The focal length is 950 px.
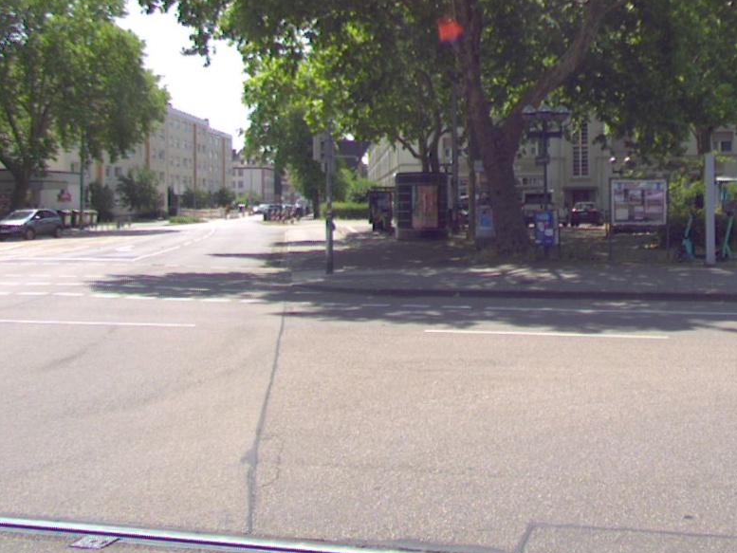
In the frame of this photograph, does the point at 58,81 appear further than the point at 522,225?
Yes

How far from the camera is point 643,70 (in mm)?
30096

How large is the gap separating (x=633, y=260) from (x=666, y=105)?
9.19m

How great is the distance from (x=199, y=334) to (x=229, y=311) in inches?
96.7

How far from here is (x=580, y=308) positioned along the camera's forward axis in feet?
46.1

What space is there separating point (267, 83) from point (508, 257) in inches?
884

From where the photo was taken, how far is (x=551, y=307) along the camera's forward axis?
14.1 m

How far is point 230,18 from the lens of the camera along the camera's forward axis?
33.1 meters

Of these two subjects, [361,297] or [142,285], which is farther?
[142,285]

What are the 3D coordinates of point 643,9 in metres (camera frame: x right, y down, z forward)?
(9.56, -9.01, 31.35)

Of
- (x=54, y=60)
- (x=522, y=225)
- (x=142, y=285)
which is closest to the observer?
(x=142, y=285)

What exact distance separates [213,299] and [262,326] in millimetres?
4118

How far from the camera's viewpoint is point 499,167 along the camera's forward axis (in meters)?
25.6

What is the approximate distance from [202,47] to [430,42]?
934 centimetres

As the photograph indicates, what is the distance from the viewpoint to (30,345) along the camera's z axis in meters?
10.7

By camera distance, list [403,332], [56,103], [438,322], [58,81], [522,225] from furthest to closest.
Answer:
1. [58,81]
2. [56,103]
3. [522,225]
4. [438,322]
5. [403,332]

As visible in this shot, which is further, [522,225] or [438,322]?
[522,225]

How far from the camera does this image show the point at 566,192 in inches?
2865

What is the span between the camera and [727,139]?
2702 inches

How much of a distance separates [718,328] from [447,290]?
21.3ft

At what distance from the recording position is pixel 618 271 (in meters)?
18.9

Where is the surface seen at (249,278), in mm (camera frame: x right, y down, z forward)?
(-2576, 8, 21772)

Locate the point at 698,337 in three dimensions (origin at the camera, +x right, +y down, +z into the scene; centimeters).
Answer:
(372, 67, 1040)
